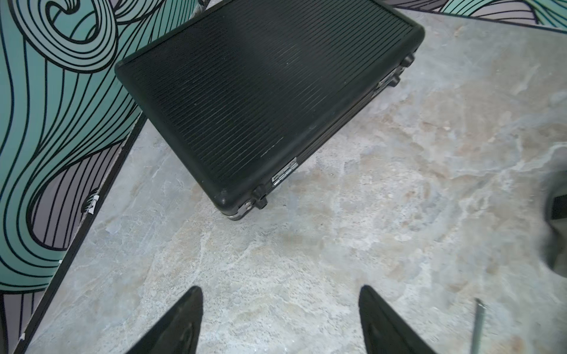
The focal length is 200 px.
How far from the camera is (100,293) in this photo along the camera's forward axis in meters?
0.21

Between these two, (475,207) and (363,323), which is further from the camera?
(475,207)

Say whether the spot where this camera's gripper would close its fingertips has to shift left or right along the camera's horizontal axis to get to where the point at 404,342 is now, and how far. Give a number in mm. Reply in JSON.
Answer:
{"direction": "right", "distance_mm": 39}

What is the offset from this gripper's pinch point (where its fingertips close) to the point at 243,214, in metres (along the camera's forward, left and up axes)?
(0.109, 0.038, 0.018)

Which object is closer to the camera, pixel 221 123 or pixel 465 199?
pixel 221 123

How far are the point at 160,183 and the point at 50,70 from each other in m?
0.14

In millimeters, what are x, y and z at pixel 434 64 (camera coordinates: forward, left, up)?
(297, -232, 164)

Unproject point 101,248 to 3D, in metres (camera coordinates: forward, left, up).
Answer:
(0.228, 0.205, -0.074)

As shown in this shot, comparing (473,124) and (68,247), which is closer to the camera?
(68,247)

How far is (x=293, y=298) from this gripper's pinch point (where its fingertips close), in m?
0.12

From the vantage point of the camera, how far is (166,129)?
0.19 meters

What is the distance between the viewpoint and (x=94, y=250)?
22.9cm

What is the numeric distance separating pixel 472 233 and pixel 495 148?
4.50 inches

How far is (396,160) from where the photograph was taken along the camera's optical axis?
0.806ft

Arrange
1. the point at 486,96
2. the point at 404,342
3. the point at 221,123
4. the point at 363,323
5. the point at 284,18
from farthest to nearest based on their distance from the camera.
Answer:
the point at 486,96, the point at 284,18, the point at 221,123, the point at 363,323, the point at 404,342

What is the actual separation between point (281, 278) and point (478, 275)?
20.1 cm

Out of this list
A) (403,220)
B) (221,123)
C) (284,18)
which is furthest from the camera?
(284,18)

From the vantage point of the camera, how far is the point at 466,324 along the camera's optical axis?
0.19 metres

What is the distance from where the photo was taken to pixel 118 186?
256mm

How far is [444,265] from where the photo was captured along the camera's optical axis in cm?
20.5

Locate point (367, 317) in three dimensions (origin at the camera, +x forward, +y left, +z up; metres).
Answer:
(0.084, -0.037, -0.054)

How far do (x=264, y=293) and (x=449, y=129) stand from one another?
296 mm

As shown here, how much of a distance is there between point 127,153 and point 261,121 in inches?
8.11

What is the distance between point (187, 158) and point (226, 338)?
0.541 ft

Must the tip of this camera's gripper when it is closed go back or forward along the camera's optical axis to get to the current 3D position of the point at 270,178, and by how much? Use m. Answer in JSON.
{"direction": "forward", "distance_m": 0.091}

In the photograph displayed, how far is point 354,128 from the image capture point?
0.26 metres

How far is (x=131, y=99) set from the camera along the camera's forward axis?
0.924 ft
